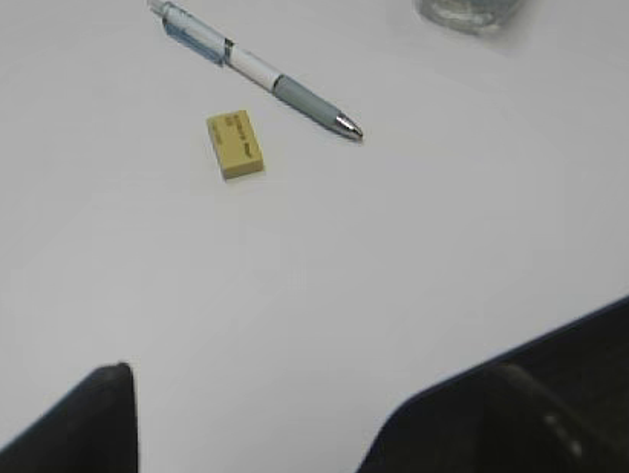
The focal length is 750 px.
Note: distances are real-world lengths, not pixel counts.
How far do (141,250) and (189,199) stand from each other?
0.035 meters

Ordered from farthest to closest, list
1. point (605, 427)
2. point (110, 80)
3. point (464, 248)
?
point (605, 427) > point (110, 80) > point (464, 248)

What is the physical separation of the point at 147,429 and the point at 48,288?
0.083m

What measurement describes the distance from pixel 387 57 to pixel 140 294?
191 mm

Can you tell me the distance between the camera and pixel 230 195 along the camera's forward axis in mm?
377

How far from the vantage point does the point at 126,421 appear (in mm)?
110

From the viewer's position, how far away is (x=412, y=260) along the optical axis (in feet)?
1.202

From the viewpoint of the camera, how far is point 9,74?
1.316ft

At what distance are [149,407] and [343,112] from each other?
183 millimetres

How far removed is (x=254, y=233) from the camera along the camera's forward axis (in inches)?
14.47

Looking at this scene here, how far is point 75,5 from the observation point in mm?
426

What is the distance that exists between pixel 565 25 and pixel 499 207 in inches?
5.22

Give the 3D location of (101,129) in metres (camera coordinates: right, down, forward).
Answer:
(-0.111, -0.056, 0.389)

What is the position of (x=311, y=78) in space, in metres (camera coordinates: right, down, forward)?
(-0.002, -0.087, 0.412)

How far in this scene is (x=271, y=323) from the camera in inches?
13.68

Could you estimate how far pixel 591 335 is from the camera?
1209 millimetres

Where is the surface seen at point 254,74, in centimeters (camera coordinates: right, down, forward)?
(-3.2, -8.8, 40.5)

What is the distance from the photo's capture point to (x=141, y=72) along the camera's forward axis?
0.407m

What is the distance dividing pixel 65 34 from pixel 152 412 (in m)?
0.221

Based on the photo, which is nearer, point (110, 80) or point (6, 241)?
point (6, 241)

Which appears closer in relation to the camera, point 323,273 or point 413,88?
point 323,273

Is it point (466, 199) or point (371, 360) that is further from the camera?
point (466, 199)

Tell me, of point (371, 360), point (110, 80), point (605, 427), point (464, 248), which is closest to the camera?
point (371, 360)
